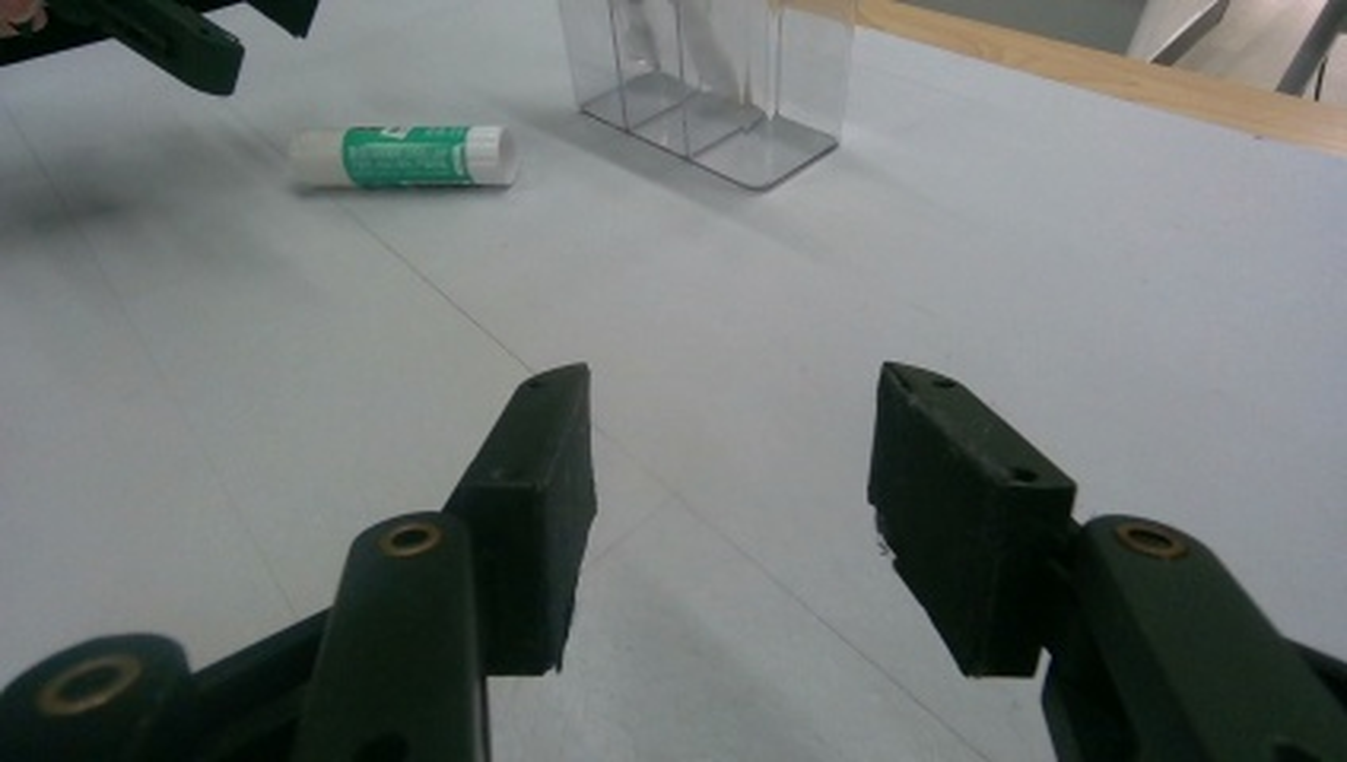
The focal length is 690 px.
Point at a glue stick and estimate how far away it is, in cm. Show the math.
Location: (363, 157)
Edge pixels: (290, 157), (516, 157)
Span in pixels = 516 - 290 = 226 px
Actual span ≈ 10.0 cm
Distance from the camera = focal length · actual span / span in pixels = 690 · 10.0 / 226 = 30.5 cm
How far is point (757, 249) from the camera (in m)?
0.262
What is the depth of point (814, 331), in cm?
23.0
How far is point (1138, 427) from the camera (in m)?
0.196
